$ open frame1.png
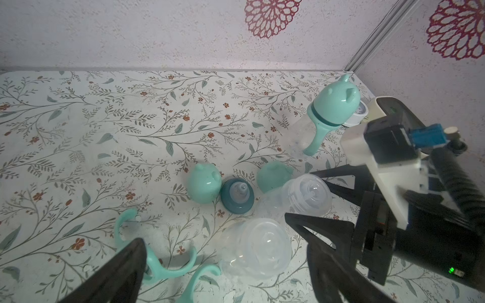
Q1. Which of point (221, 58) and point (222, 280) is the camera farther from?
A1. Point (221, 58)

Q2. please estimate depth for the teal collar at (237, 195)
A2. 307 millimetres

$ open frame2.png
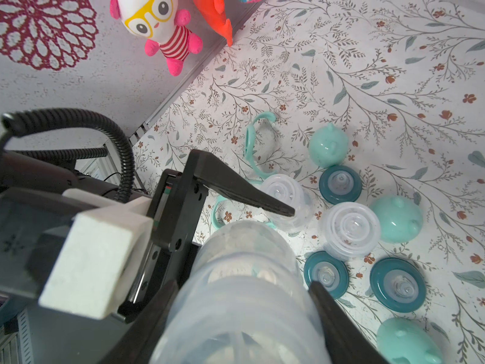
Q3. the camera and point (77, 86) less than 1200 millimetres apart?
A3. Yes

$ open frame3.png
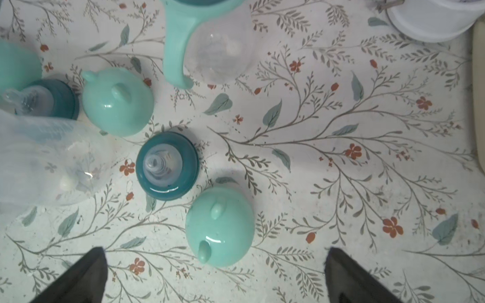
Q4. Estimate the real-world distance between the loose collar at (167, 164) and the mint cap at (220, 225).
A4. 77 millimetres

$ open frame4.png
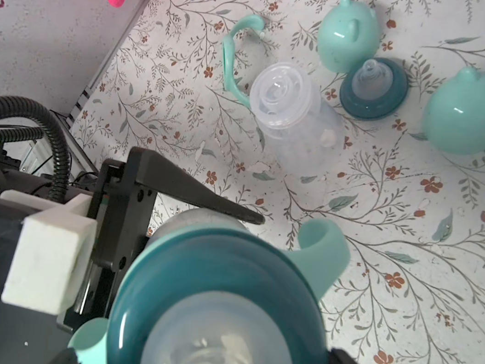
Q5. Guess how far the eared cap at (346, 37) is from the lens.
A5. 364 millimetres

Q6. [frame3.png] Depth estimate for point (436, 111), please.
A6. 265 millimetres

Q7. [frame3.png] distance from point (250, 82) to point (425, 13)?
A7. 183 millimetres

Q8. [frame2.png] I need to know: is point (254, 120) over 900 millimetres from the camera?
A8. No

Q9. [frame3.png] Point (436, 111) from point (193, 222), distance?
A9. 275 millimetres

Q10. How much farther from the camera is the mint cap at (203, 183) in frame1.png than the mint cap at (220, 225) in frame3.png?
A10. 97 millimetres

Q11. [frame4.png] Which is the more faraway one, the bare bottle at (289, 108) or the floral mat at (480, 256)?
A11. The floral mat

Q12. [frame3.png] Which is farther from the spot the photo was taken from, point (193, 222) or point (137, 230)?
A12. Point (137, 230)

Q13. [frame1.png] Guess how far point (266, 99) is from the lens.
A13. 500 millimetres

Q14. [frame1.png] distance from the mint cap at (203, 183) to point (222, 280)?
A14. 145 millimetres

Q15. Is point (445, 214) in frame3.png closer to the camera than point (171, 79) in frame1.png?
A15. Yes

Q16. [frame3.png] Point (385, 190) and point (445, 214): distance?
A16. 59 millimetres

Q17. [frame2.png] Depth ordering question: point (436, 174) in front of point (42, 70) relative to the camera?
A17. Yes

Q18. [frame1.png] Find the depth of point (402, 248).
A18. 151 millimetres

